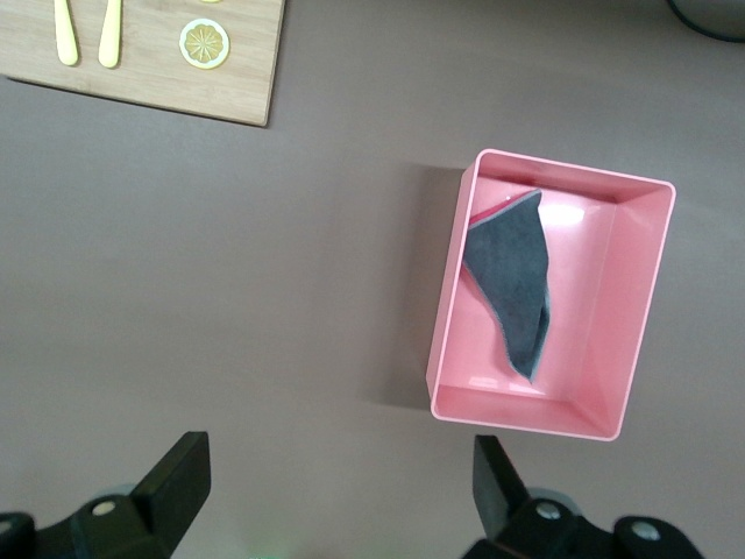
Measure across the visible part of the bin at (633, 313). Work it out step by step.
Real size ≈ 32.1 cm
Opposite edges: (524, 428), (572, 166)
Size in pixels = √((572 - 524)² + (428 - 166)²) = 266 px
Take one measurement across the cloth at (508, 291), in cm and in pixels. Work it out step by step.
Real size ≈ 22.8 cm
Opposite edges: (500, 209), (517, 372)
Size in pixels = √((517 - 500)² + (372 - 209)²) = 164 px
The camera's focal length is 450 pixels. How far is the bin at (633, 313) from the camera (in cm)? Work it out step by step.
Distance = focal length · real size / size in pixels = 450 · 32.1 / 266 = 54.3 cm
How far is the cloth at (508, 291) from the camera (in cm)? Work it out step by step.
Distance = focal length · real size / size in pixels = 450 · 22.8 / 164 = 62.6 cm
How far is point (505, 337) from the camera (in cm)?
62.3
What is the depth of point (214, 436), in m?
0.629
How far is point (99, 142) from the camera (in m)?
0.576
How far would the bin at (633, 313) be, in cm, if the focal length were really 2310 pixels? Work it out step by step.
Distance = focal length · real size / size in pixels = 2310 · 32.1 / 266 = 278.8 cm
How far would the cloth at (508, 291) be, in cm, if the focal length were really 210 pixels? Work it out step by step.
Distance = focal length · real size / size in pixels = 210 · 22.8 / 164 = 29.2 cm
